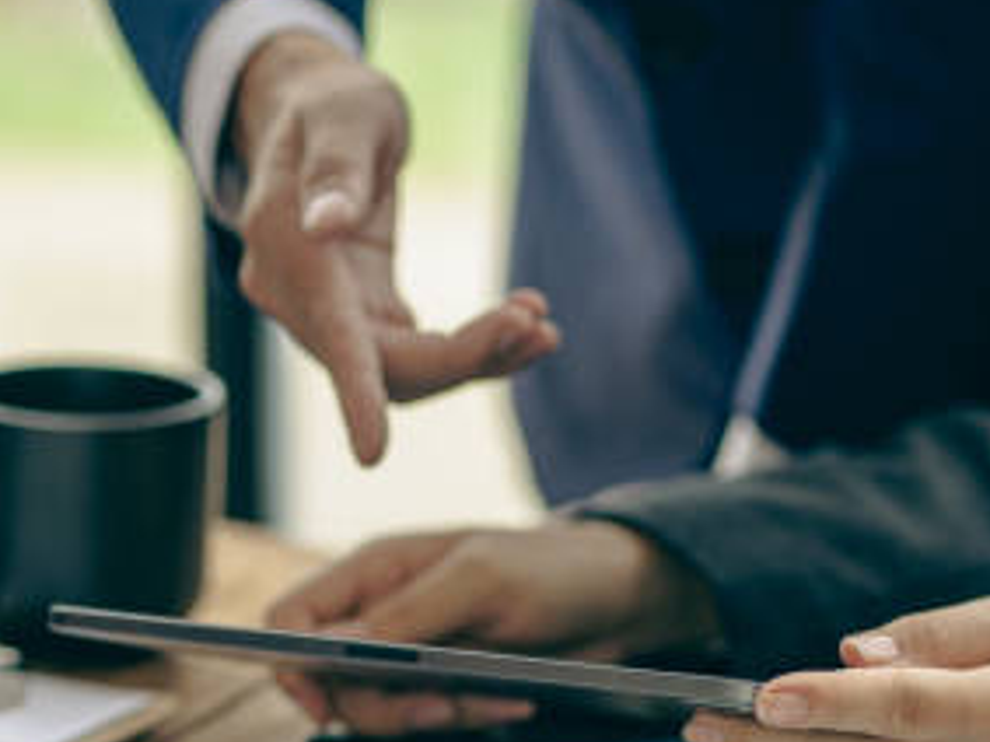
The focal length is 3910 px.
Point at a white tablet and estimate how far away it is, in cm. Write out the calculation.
Position in the image: (414, 663)
Endpoints: (50, 621), (750, 705)
Size in the image = sqrt((750 - 50)**2 + (705 - 621)**2) = 705 px
Real size ~ 20.3 cm
Depth = focal length * real size / size in the image = 3910 * 20.3 / 705 = 112.6 cm
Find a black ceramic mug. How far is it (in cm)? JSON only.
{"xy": [71, 491], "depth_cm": 132.3}
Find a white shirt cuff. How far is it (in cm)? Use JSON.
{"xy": [229, 68], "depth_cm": 137.4}
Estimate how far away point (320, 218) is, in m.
1.255
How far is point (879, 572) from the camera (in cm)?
124.2
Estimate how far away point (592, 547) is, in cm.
125.4
